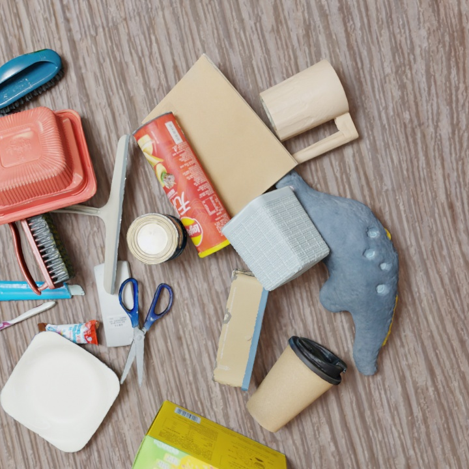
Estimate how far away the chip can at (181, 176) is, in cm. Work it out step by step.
Opposite edges: (151, 119), (223, 248)
Actual size parallel to the image plane ≈ 22.1 cm
Size in pixels = √((223 − 151)² + (248 − 119)²) = 148 px
Focal length ≈ 600 px
Depth = focal length × actual size / size in pixels = 600 × 22.1 / 148 = 89.6 cm
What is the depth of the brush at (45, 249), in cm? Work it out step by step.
Opposite edges: (27, 218), (56, 288)
Actual size parallel to the image plane ≈ 11.6 cm
Size in pixels = √((56 − 27)² + (288 − 218)²) = 76 px
Depth = focal length × actual size / size in pixels = 600 × 11.6 / 76 = 91.6 cm
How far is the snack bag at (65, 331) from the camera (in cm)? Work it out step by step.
Opposite edges: (39, 331), (96, 331)
Actual size parallel to the image plane ≈ 9.3 cm
Size in pixels = 96 − 39 = 57 px
Depth = focal length × actual size / size in pixels = 600 × 9.3 / 57 = 97.9 cm
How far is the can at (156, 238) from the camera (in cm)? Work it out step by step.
Opposite edges: (126, 238), (187, 238)
Actual size parallel to the image plane ≈ 9.0 cm
Size in pixels = 187 − 126 = 61 px
Depth = focal length × actual size / size in pixels = 600 × 9.0 / 61 = 88.5 cm
